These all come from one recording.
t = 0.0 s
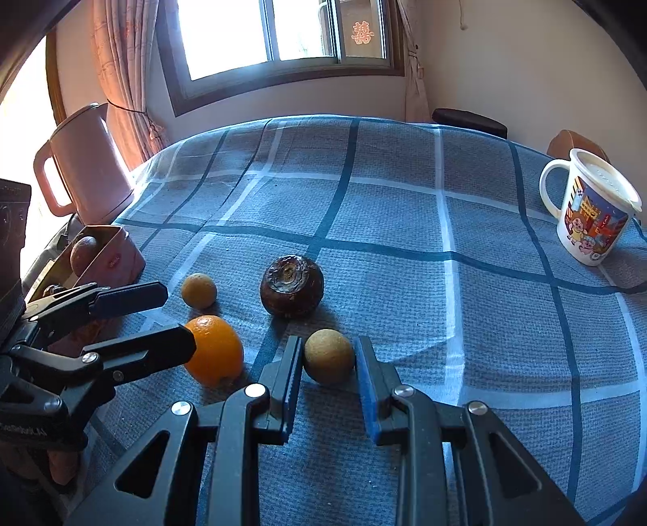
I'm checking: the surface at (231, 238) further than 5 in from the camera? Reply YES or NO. YES.
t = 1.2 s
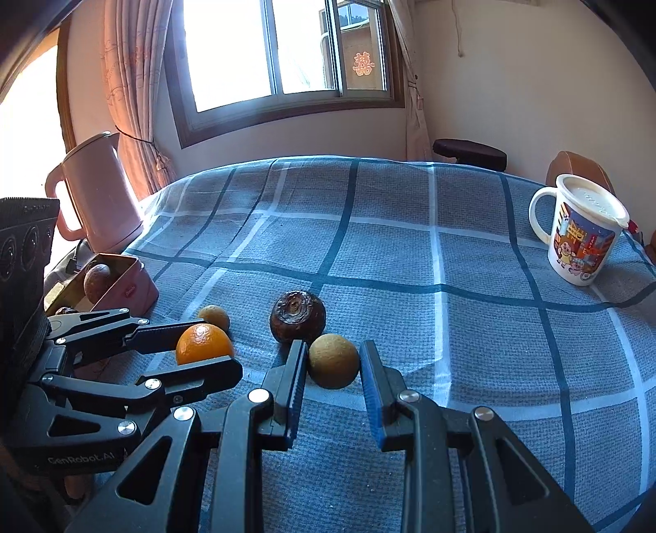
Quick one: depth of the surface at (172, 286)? 9.4 in.
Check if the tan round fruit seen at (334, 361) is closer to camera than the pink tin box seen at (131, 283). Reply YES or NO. YES.
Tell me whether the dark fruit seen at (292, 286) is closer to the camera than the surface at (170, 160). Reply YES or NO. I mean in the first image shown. YES.
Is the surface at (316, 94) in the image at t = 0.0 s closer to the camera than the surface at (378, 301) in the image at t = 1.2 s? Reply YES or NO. NO.
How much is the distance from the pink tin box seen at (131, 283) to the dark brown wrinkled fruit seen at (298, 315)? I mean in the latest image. 6.9 in.
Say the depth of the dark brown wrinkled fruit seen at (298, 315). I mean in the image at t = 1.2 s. 6.5 in.
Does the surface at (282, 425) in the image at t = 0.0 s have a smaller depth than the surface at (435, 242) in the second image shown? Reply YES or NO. YES.
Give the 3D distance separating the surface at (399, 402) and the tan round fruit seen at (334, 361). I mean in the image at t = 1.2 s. 1.6 in.
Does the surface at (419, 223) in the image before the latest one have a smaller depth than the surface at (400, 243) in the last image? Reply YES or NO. YES.
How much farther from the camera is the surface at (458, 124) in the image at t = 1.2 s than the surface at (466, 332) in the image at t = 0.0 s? 63.5 in.
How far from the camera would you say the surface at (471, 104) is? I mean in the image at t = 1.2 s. 60.3 in.
